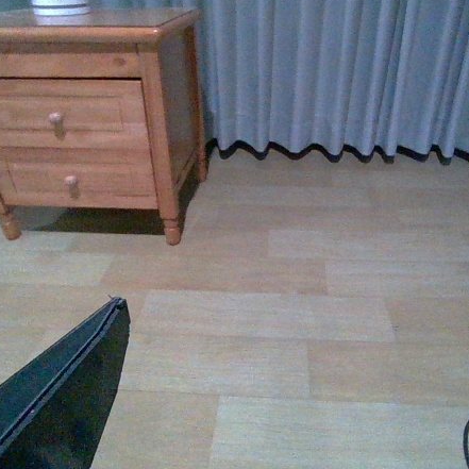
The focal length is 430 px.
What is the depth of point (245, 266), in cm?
98.9
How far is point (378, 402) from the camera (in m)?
0.688
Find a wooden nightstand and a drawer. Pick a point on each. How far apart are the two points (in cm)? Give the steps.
Wooden nightstand: at (78, 106), depth ≈ 83.6 cm
Drawer: at (47, 113), depth ≈ 84.3 cm
Gap across the image ≈ 6.6 cm
Depth gap = 84.3 − 83.6 = 0.7 cm
Total distance = √(gap across the image² + depth gap²) = √(6.6² + 0.7²) = 6.6 cm
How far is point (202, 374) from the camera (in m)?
0.728
